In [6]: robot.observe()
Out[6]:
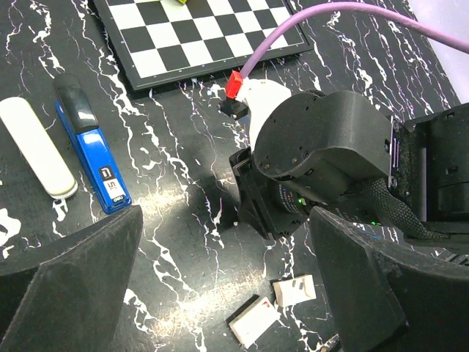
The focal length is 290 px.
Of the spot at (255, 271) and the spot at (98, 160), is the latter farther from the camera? No
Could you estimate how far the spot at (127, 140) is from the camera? 35.5 cm
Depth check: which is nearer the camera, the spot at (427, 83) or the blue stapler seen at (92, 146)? The blue stapler seen at (92, 146)
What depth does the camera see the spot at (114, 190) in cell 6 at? 30.2 cm
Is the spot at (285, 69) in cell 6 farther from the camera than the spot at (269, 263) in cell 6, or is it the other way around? The spot at (285, 69) in cell 6
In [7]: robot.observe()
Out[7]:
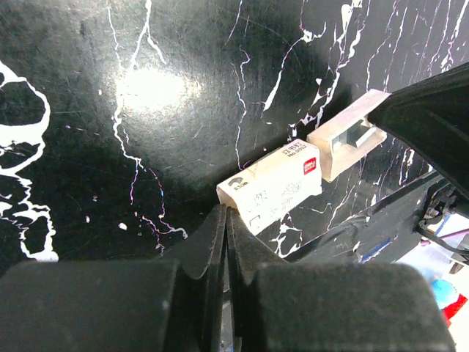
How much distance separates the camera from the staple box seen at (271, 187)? 13.8 cm
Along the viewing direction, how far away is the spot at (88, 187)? 10.7 cm
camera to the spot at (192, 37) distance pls 10.4 cm
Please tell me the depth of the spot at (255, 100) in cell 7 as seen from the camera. 13.4 cm
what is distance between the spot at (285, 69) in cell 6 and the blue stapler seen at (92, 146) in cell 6 33.5 cm
